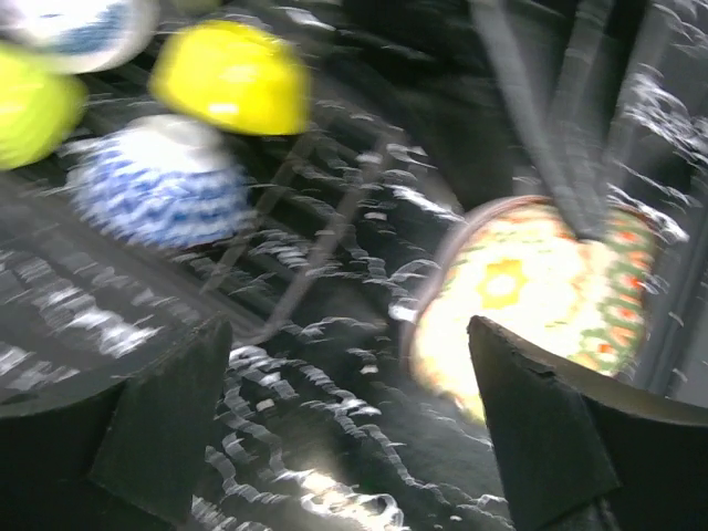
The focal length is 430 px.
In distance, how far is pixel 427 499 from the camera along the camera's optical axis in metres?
0.34

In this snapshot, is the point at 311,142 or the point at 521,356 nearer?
the point at 521,356

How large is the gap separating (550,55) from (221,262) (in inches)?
12.29

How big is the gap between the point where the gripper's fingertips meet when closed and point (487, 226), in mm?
69

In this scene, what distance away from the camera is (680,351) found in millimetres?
373

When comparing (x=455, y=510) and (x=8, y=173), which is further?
(x=8, y=173)

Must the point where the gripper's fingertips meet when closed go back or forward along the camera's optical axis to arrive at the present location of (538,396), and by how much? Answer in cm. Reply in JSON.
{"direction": "back", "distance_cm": 5.1}

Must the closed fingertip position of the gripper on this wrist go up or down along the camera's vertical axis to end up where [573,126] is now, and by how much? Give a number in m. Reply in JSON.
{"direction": "up", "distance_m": 0.062}

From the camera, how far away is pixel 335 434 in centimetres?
34.9

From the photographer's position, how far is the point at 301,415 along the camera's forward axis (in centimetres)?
35.2

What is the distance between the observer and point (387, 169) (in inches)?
15.89

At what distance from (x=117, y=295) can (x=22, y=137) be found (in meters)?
0.15

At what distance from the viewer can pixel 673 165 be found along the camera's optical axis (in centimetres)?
41.5

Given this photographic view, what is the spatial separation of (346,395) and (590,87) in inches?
11.31

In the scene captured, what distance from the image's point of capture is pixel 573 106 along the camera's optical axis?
129 millimetres

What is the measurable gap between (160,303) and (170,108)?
0.19 meters

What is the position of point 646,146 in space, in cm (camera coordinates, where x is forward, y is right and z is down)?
(41.9, 28.6, -12.1)

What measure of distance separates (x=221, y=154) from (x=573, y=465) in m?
0.31

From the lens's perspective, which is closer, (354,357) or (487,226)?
(487,226)

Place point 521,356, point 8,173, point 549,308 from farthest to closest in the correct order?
point 8,173 → point 549,308 → point 521,356

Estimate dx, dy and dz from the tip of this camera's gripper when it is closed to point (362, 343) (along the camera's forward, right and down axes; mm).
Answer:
(217, 8, 43)

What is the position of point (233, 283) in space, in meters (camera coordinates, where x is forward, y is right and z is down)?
(0.375, -0.106, 0.012)

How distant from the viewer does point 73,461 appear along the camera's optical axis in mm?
65

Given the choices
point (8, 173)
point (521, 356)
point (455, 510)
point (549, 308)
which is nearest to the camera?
point (521, 356)

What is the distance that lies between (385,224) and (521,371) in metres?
0.29

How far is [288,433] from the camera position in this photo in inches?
13.70

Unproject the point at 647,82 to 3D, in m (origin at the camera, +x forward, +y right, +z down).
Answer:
(0.435, 0.298, -0.191)
